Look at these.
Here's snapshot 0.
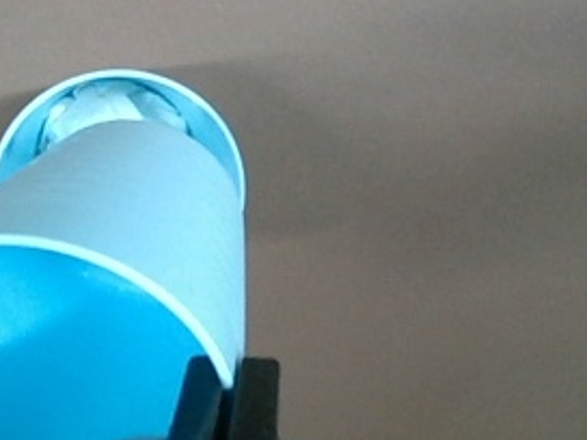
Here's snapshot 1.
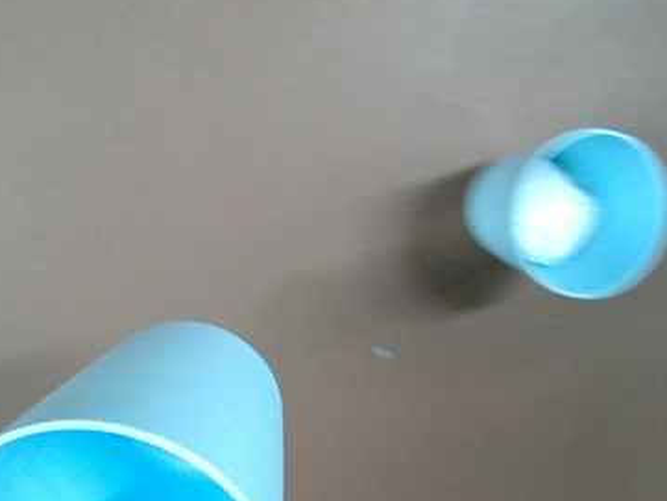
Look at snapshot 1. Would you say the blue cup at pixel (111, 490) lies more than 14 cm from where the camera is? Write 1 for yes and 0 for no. 1
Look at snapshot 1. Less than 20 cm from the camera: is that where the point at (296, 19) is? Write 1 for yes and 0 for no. 0
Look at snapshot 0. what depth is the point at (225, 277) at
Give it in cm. 18.0 cm
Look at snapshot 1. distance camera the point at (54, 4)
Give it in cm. 35.1 cm
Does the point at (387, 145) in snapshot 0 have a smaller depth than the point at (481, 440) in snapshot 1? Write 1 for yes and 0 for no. 1
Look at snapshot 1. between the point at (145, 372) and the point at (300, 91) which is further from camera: The point at (300, 91)
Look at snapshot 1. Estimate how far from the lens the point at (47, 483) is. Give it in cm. 19.2 cm
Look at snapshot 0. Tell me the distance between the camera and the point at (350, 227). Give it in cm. 35.8 cm
